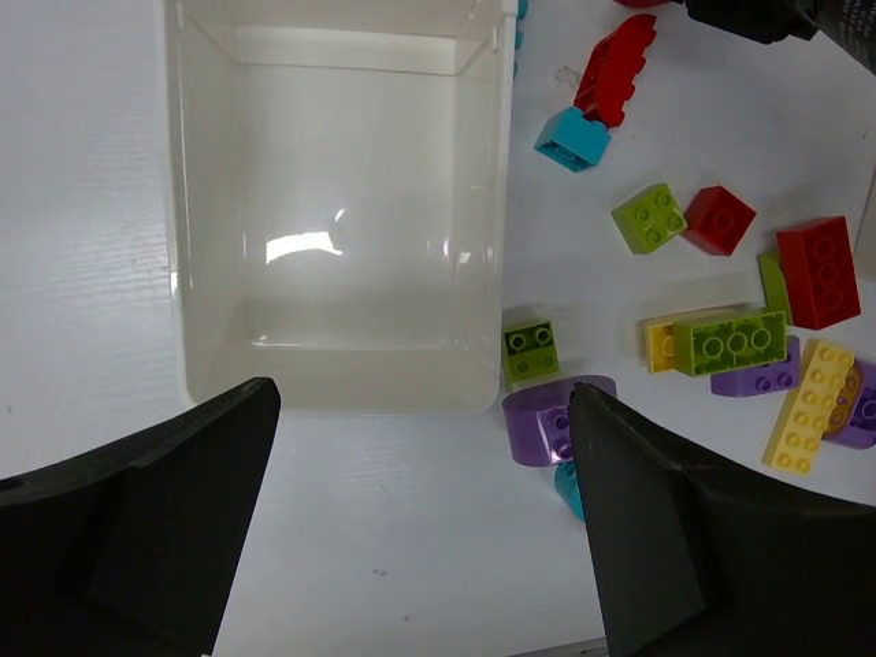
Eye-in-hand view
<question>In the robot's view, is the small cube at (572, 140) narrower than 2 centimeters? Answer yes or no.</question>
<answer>no</answer>
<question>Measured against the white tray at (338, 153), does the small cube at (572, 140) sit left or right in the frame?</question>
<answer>right</answer>
